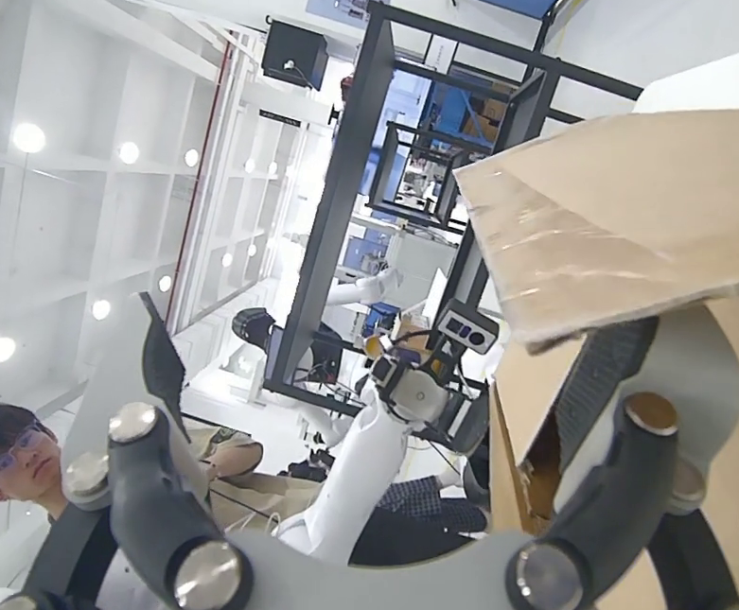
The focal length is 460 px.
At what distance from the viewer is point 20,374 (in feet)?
14.698

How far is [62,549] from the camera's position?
0.077 meters

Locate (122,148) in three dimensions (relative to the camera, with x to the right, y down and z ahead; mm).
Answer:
(-2522, -1518, 4586)

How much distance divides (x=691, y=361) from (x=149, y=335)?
107 mm

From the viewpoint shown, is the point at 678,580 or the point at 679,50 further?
the point at 679,50

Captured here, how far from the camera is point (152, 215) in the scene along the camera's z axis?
5.209 meters

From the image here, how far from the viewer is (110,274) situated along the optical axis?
5.038 meters

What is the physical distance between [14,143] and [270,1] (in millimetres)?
2449

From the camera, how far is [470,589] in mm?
60

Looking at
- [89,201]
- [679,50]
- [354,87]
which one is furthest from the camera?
[89,201]

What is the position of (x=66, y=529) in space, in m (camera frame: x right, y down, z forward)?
(-0.049, 0.036, 0.079)

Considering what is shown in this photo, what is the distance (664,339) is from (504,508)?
26.1 centimetres

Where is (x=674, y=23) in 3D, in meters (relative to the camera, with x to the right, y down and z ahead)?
(1.317, -1.199, 1.740)

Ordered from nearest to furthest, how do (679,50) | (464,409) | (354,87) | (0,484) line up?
(464,409), (354,87), (0,484), (679,50)

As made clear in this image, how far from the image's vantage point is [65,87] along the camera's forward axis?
13.198 ft

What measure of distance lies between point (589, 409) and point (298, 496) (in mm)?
1170

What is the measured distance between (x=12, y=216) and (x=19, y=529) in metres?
2.610

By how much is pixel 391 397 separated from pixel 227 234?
577.2 cm

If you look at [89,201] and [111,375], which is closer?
[111,375]

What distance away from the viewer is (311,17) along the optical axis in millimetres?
3475

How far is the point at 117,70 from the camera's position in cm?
429.8

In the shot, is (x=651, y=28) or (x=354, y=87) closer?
(x=354, y=87)

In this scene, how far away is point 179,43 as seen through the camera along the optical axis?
15.100 feet
